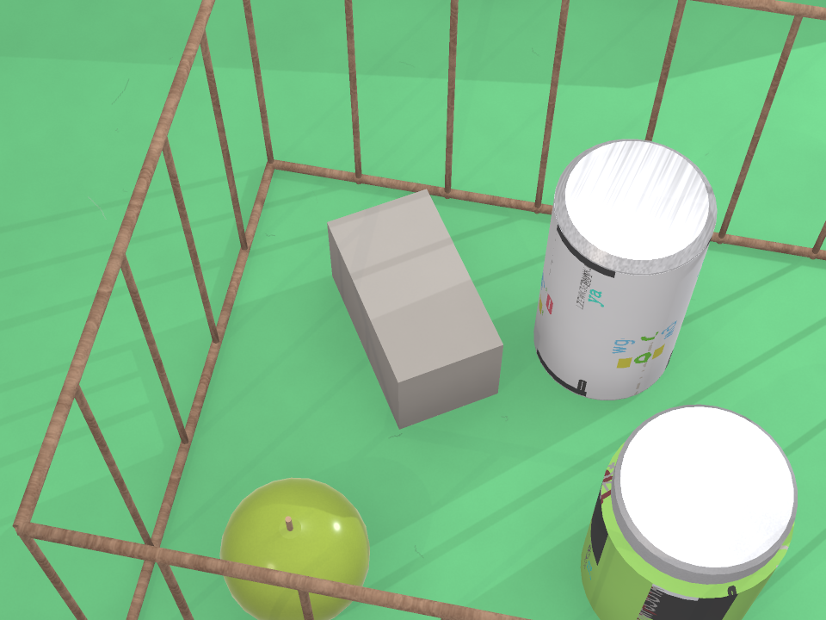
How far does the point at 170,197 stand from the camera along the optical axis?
2.343ft

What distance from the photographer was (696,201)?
566 mm

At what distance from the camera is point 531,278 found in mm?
690

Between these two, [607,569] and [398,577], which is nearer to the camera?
[607,569]

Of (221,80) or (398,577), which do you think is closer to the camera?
(398,577)

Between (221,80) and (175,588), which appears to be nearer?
(175,588)

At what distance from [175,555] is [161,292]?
0.266m

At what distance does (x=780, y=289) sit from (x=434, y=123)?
197 millimetres

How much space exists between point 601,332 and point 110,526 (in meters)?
0.234

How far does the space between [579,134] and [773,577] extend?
0.822 feet

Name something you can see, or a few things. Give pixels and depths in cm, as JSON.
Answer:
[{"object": "jar", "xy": [689, 518], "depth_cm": 51.9}, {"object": "block", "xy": [415, 308], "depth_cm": 62.6}]

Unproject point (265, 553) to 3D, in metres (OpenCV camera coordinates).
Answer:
(-0.059, 0.097, 0.562)

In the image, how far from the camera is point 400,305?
62.7cm

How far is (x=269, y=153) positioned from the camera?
710 millimetres

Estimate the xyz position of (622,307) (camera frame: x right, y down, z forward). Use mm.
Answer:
(86, -1, 577)

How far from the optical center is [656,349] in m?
0.618

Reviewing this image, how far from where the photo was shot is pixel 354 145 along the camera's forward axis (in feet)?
2.260

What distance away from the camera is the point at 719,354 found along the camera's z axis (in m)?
0.669
